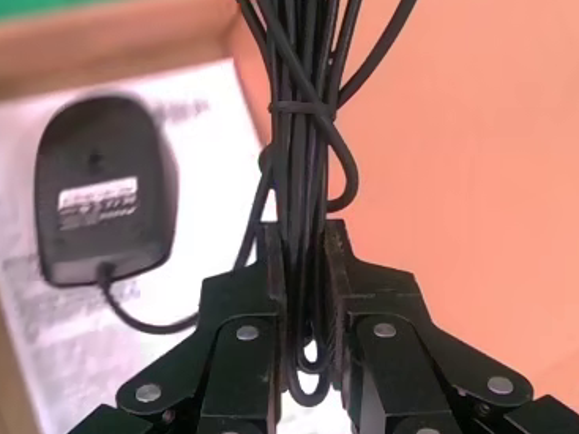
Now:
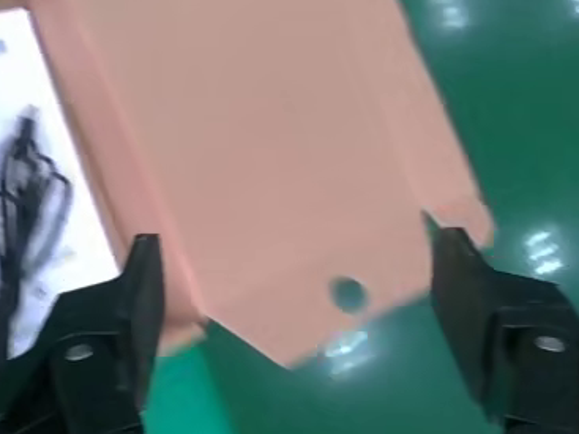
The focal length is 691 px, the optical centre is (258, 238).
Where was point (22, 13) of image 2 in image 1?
[227, 65]
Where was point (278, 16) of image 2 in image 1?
[515, 62]
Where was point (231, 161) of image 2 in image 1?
[468, 238]
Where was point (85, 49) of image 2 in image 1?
hidden
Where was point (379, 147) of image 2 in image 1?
out of view
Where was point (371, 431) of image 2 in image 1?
out of view
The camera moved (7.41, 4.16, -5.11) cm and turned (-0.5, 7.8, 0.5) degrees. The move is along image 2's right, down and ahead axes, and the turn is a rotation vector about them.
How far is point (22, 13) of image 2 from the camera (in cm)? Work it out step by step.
In image 1: (227, 65)
Lens distortion: small
Corrected for the turn = (227, 65) rotated by (0.5, -7.8, -0.5) degrees = (130, 56)
Parallax in x = 130 - 22 = 108 px
Pixels from centre = 130 - 258 = -128 px
Depth = (focal length * move right - pixels from centre * move ahead) / parallax = (691 * 7.41 - (-128) * (-5.11)) / 108 = (5120.31 - 654.08) / 108 = 4466.23 / 108 = 41.4 cm
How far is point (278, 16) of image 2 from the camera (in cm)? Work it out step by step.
In image 1: (515, 62)
Lens distortion: small
Corrected for the turn = (515, 62) rotated by (0.5, -7.8, -0.5) degrees = (411, 61)
Parallax in x = 411 - 278 = 133 px
Pixels from centre = 411 - 258 = 153 px
Depth = (focal length * move right - pixels from centre * move ahead) / parallax = (691 * 7.41 - 153 * (-5.11)) / 133 = (5120.31 - (-781.83)) / 133 = 5902.14 / 133 = 44.4 cm
